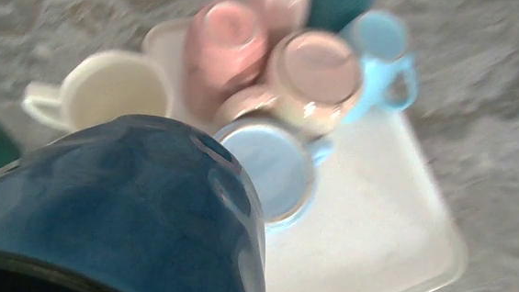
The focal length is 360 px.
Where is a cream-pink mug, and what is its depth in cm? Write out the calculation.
Position in the image: (312, 86)
Edges: (266, 71), (330, 131)
Apparent span = sqrt((330 - 266)^2 + (131 - 71)^2) = 88 px
Actual span: about 8.0 cm
Distance from the camera = focal length * actual span / apparent span = 360 * 8.0 / 88 = 32.7 cm
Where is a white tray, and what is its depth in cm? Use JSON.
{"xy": [376, 243], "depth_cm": 39.7}
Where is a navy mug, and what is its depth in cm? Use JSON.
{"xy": [118, 238], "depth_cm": 6.3}
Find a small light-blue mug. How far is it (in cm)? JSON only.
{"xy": [377, 36], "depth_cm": 33.7}
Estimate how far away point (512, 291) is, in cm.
41.1
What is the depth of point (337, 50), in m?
0.31
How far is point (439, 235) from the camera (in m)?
0.41
